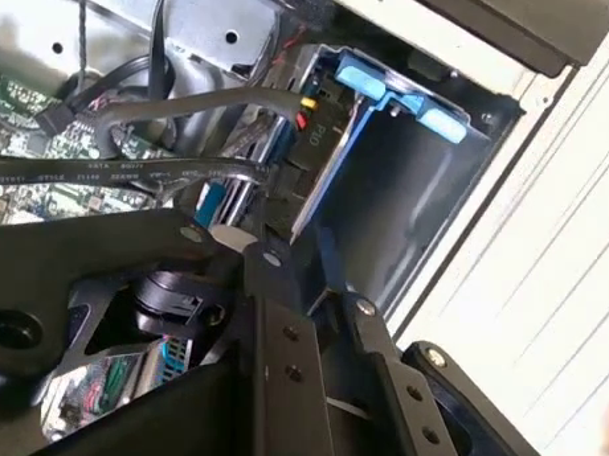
<question>Taking the point at (x=322, y=436) as the closer one, how much farther is the point at (x=556, y=254)?</question>
<answer>Estimated 31.2 centimeters.</answer>
<question>Does the point at (x=468, y=147) or the point at (x=397, y=454) sit farther from the camera?</question>
<answer>The farther one is the point at (x=468, y=147).</answer>
<question>distance from camera to the point at (x=139, y=278)?</question>
<answer>I'd say 10.1 centimeters.</answer>
<question>Of the point at (x=77, y=151) and the point at (x=232, y=258), which has the smaller depth?</question>
<answer>Pretty sure it's the point at (x=232, y=258).</answer>
<question>How much distance lies between the point at (x=139, y=278) and the point at (x=468, y=147), point to point?</question>
<answer>Estimated: 14.8 centimeters.</answer>
